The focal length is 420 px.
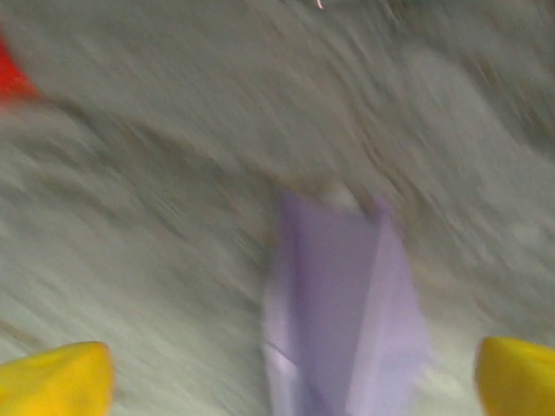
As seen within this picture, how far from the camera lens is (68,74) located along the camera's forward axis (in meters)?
0.251

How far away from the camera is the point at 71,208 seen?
236 mm

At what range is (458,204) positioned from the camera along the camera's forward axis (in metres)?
0.275

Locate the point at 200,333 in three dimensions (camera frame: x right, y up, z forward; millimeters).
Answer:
(-43, -70, 234)

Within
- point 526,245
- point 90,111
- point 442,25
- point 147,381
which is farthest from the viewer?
point 442,25

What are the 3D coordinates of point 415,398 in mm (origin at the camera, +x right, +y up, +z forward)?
(83, -114, 245)

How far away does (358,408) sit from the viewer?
0.784 ft

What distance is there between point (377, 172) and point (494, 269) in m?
0.101

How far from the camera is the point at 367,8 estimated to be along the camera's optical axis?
0.295 metres

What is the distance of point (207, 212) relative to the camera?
9.75 inches

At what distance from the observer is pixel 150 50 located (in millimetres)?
262

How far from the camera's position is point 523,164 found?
0.290 meters

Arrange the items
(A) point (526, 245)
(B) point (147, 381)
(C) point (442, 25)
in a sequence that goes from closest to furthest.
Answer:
(B) point (147, 381) < (A) point (526, 245) < (C) point (442, 25)

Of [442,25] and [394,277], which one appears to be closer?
[394,277]

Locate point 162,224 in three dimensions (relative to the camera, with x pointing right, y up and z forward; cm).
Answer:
(-6.7, -1.0, 24.2)

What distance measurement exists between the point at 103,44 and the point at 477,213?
0.872 feet

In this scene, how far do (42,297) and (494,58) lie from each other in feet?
1.114

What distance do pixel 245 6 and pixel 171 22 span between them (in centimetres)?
5.1

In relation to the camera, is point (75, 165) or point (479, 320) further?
point (479, 320)

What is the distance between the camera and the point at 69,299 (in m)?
0.226

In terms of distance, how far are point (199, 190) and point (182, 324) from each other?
0.255 ft

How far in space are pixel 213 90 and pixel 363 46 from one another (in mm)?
110

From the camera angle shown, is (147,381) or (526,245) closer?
(147,381)
